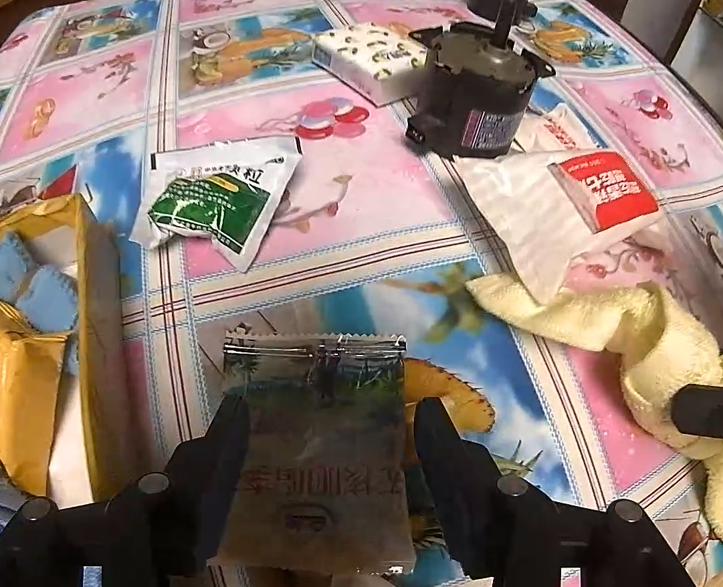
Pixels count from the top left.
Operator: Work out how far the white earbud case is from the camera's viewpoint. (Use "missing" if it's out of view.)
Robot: missing
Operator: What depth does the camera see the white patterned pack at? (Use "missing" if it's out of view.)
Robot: The white patterned pack sits 220 mm from the camera.
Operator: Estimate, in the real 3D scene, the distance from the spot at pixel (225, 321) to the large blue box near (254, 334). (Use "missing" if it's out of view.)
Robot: missing
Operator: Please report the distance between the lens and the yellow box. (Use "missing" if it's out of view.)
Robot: The distance from the camera to the yellow box comes out to 126 mm.
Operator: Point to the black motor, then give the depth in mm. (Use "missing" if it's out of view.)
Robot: (476, 93), 171 mm
